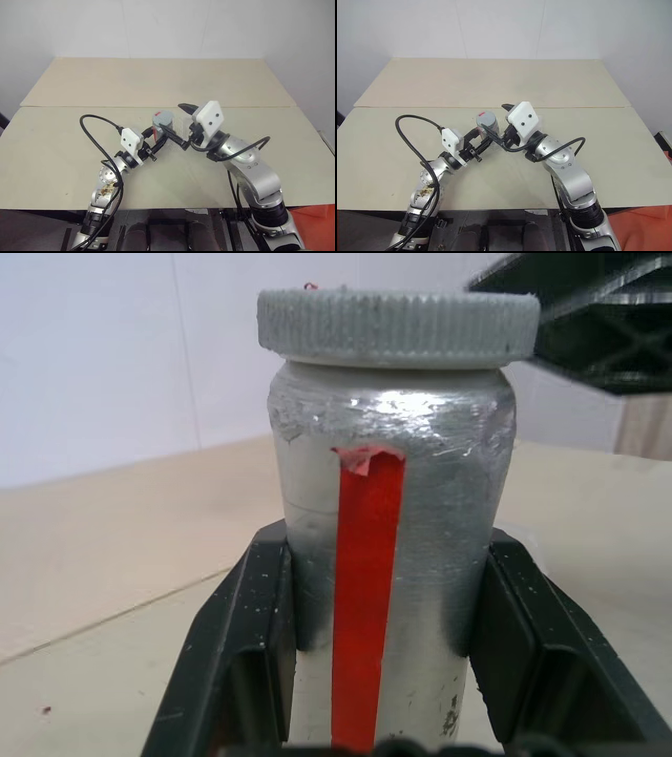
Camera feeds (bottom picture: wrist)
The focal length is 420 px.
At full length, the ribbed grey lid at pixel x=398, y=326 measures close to 42 mm.
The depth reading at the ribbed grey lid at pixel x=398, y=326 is 55 mm.
